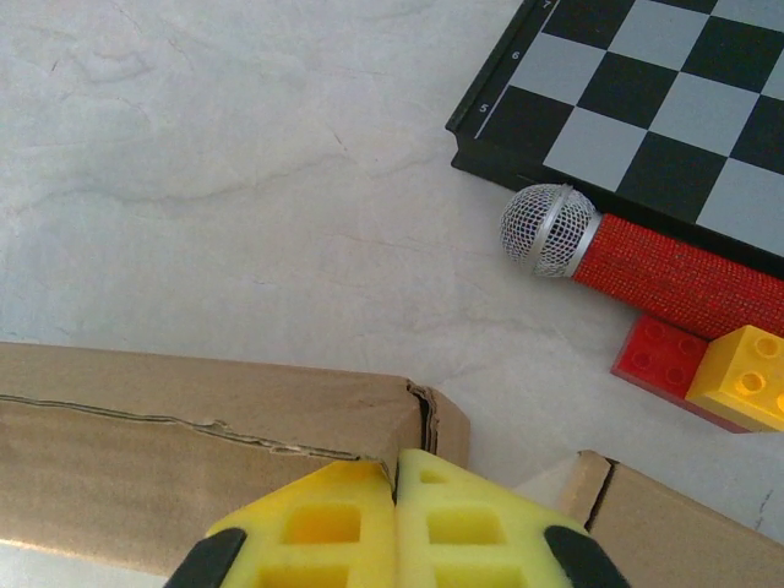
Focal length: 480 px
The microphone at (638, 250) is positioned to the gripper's right.
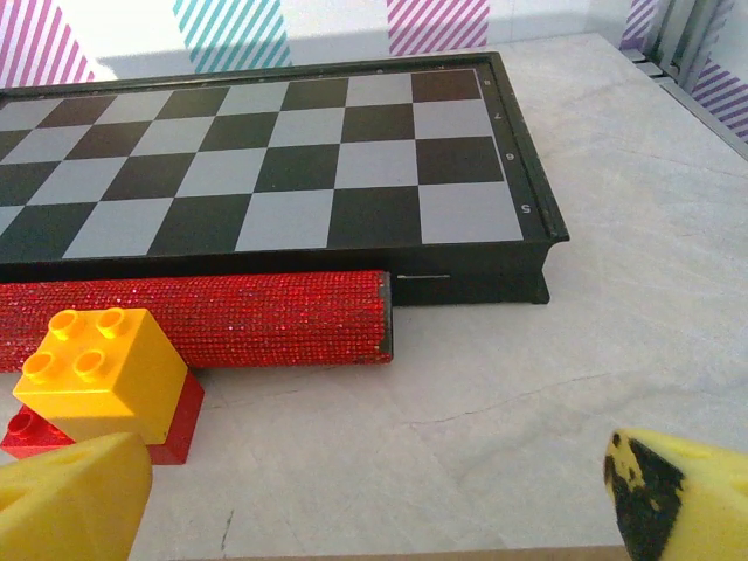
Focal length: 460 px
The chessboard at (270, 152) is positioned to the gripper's left.
